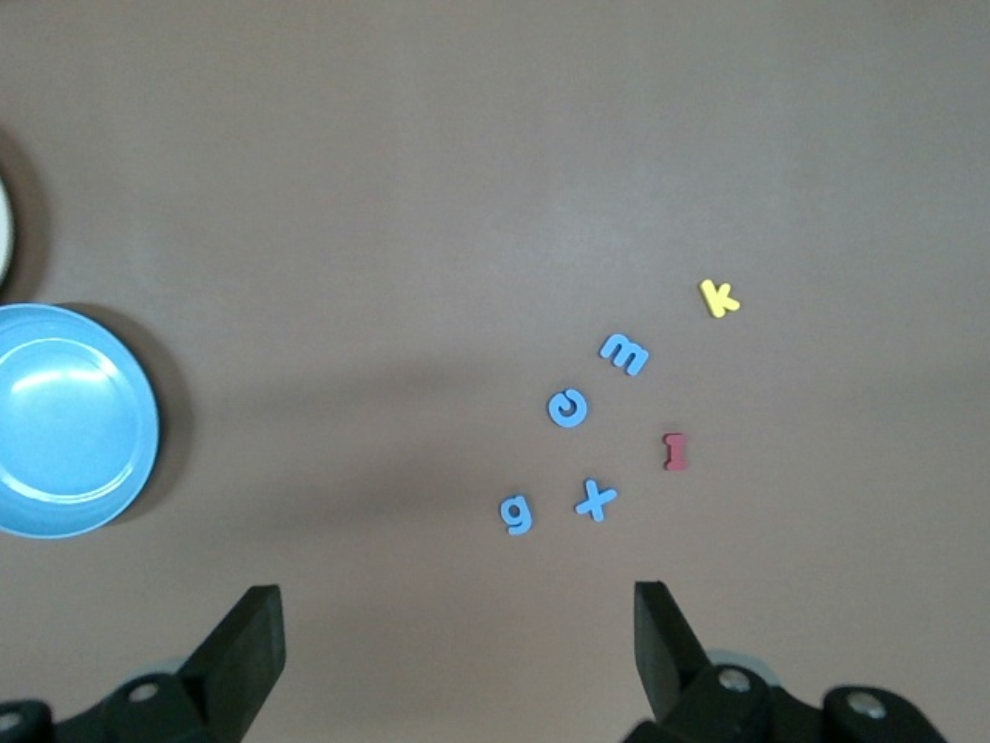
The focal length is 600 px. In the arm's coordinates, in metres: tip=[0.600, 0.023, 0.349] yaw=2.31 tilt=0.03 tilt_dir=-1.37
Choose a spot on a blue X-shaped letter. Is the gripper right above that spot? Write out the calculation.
Blue X-shaped letter: at (596, 499)
Where the gripper would land: (494, 403)
Offset right in the image ≈ 0.087 m
Offset up in the image ≈ -0.084 m
Image right, in the arm's axes = (cos(yaw), sin(yaw)) = (cos(2.31), sin(2.31)) = (-0.674, 0.739)
Image up, in the arm's axes = (-sin(yaw), cos(yaw)) = (-0.739, -0.674)
Move = offset right × image right + offset up × image up = 0.087 × (-0.674, 0.739) + (-0.084) × (-0.739, -0.674) = (0.003, 0.121) m
Goal = tip + move = (0.600, 0.023) + (0.003, 0.121) = (0.603, 0.144) m
Distance to move = √(0.003² + 0.121²) = 0.121 m
Lined up (within 0.02 m)? 0.121 ≥ 0.02, so no
